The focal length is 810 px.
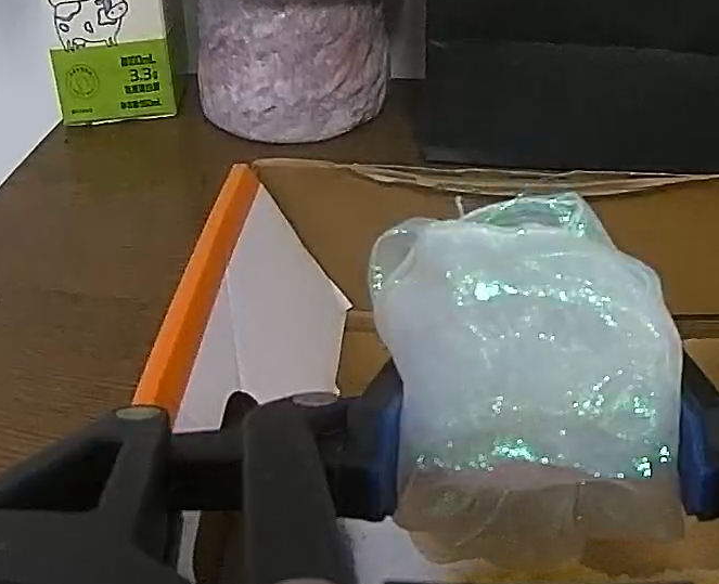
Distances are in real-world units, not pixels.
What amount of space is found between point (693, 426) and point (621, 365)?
1.5 cm

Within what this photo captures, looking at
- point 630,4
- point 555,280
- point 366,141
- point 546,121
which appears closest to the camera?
point 555,280

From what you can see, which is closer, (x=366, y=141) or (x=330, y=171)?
(x=330, y=171)

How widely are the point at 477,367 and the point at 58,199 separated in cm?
33.7

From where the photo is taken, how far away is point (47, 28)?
424 mm

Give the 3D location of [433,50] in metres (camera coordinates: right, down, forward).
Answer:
(0.034, -0.116, 0.378)

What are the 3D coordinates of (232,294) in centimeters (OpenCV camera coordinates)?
(-3.7, 0.1, 23.7)

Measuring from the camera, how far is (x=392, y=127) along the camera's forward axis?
17.40 inches

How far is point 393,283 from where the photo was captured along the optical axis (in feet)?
0.435

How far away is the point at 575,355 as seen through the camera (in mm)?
118

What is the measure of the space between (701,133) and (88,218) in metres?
0.311

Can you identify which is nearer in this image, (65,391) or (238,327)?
(238,327)

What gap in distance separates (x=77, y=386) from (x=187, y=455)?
212 millimetres

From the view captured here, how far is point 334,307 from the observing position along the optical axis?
0.297m

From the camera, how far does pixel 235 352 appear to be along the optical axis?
8.99 inches

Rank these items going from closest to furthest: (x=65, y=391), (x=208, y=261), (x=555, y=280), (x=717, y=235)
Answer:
1. (x=555, y=280)
2. (x=208, y=261)
3. (x=717, y=235)
4. (x=65, y=391)

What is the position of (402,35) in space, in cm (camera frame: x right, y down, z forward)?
(2.2, -14.6, 44.8)

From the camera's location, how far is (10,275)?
0.354 meters

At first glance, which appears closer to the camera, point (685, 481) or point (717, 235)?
point (685, 481)

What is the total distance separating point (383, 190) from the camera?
27.6cm

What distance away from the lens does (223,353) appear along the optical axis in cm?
22.3

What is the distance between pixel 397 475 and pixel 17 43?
555 mm

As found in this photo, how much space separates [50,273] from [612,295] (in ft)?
0.970
